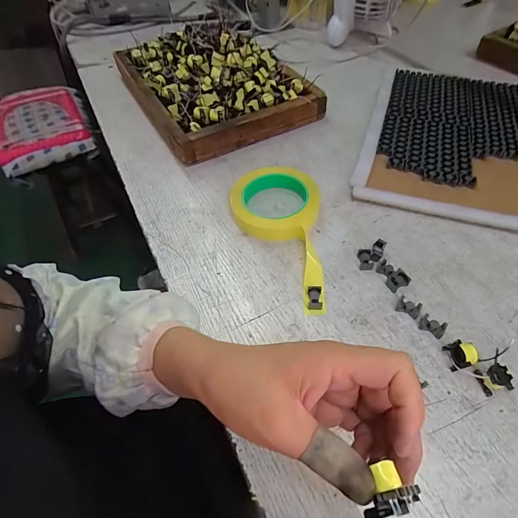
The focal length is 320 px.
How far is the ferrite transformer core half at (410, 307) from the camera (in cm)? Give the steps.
Endpoints: (397, 302), (420, 312)
Real span ≈ 2.6 cm
Span in the image = √((420 - 397)² + (312 - 302)²) = 25 px
Depth = focal length · real span / span in the image = 320 · 2.6 / 25 = 33.3 cm
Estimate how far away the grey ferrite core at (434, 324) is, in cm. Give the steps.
Endpoints: (419, 320), (444, 332)
Real span ≈ 2.8 cm
Span in the image = √((444 - 419)² + (332 - 320)²) = 28 px
Depth = focal length · real span / span in the image = 320 · 2.8 / 28 = 32.0 cm
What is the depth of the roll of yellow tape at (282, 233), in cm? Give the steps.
Endpoints: (300, 170), (305, 314)
Real span ≈ 16.5 cm
Span in the image = √((305 - 300)² + (314 - 170)²) = 144 px
Depth = focal length · real span / span in the image = 320 · 16.5 / 144 = 36.7 cm
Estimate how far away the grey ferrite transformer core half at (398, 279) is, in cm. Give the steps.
Endpoints: (387, 287), (406, 273)
Real span ≈ 2.5 cm
Span in the image = √((406 - 387)² + (287 - 273)²) = 24 px
Depth = focal length · real span / span in the image = 320 · 2.5 / 24 = 33.3 cm
